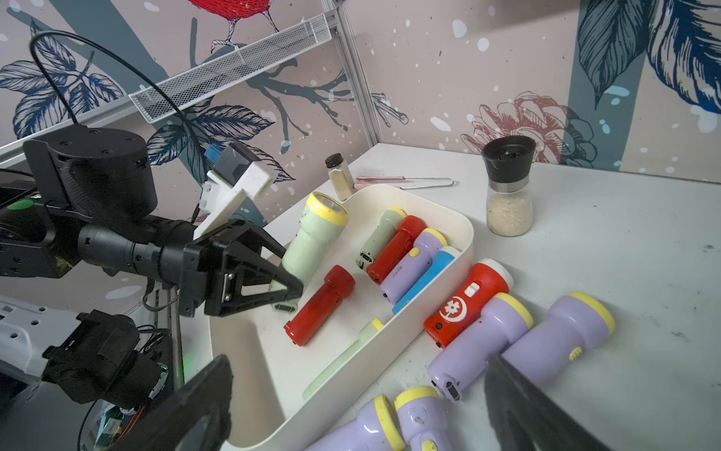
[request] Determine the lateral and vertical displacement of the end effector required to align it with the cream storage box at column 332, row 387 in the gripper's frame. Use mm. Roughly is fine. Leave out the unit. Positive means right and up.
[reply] -28, -170
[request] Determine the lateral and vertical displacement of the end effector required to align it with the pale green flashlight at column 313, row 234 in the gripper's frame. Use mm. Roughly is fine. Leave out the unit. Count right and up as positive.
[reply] -45, -32
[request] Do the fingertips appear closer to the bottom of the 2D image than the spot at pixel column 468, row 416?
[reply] no
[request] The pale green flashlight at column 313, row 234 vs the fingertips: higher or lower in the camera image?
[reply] higher
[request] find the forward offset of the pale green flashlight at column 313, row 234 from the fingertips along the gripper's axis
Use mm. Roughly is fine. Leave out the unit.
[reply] 153
